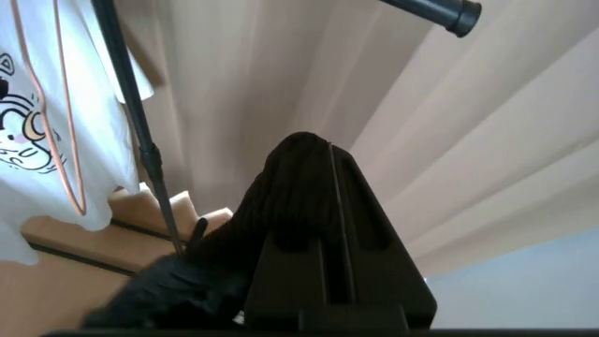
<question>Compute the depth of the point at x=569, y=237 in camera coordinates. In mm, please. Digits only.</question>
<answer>780</answer>
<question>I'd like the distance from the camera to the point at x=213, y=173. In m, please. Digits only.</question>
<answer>0.999</answer>
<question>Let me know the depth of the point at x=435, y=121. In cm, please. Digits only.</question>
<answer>59.5</answer>
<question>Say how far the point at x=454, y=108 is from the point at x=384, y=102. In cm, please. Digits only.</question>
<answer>12.8</answer>
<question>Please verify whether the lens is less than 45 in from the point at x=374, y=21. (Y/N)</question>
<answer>Y</answer>
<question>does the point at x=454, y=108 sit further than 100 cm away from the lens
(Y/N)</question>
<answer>N</answer>
